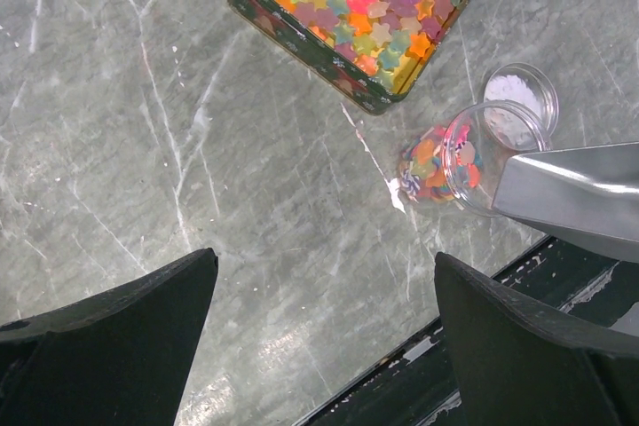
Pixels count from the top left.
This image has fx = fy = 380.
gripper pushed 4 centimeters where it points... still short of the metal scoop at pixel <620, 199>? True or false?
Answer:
True
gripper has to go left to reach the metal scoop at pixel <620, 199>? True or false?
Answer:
False
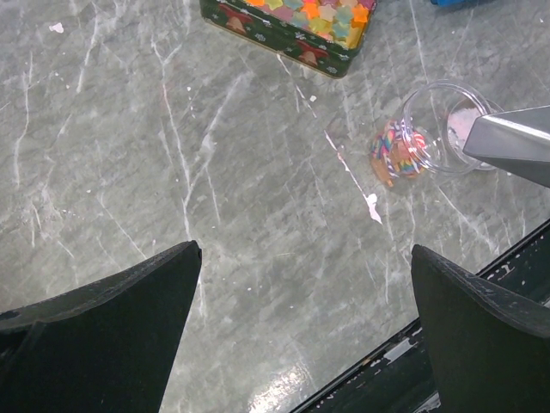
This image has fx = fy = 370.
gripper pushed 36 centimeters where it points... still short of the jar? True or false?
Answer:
False
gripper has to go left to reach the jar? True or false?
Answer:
False
